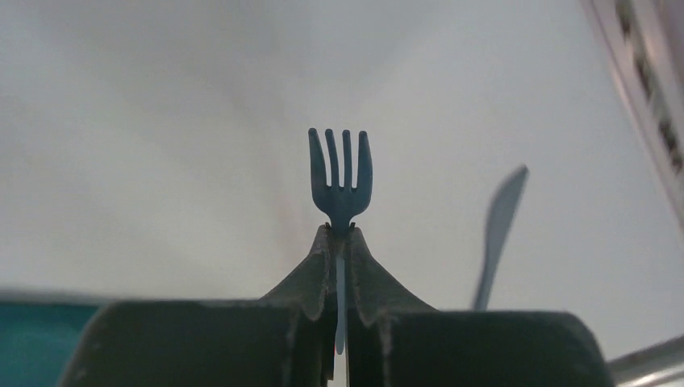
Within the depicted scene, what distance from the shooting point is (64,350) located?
251 millimetres

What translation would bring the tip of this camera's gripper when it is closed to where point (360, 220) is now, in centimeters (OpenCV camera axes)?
(1.1, -0.1, 6.1)

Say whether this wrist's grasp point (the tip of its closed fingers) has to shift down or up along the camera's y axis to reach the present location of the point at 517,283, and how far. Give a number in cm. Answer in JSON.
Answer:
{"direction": "down", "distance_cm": 4.4}

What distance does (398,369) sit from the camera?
3.0 centimetres

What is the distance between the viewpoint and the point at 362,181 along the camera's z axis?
139 mm

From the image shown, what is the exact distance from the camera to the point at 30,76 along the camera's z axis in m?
0.173

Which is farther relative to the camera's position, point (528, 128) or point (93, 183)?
point (93, 183)

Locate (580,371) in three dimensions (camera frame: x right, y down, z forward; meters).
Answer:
(0.020, 0.015, 0.029)

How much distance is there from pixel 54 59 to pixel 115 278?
5.70 inches

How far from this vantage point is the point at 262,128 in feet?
0.603

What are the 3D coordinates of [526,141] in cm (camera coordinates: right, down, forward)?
(9.6, -2.8, 18.3)

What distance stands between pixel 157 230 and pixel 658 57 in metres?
0.285

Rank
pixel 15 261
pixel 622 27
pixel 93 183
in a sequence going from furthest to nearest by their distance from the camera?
pixel 15 261 → pixel 93 183 → pixel 622 27

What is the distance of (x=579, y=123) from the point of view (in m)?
0.178

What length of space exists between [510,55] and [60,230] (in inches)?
11.09

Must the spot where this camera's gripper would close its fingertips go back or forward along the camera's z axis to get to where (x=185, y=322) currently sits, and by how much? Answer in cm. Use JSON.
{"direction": "back", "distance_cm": 11.8}

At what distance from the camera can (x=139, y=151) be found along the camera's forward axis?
19.2 centimetres

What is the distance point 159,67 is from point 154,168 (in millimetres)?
58

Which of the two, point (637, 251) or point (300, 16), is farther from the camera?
point (637, 251)

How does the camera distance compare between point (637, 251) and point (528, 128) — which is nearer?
point (528, 128)

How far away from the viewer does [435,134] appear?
18.3 cm

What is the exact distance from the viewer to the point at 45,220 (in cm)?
21.7

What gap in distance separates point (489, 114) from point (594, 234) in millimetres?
108

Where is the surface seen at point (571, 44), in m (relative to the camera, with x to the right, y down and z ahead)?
(0.105, -0.069, 0.160)

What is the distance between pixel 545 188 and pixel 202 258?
21.6cm

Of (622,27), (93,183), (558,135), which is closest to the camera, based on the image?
(622,27)

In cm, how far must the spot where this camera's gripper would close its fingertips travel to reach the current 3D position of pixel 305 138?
6.2
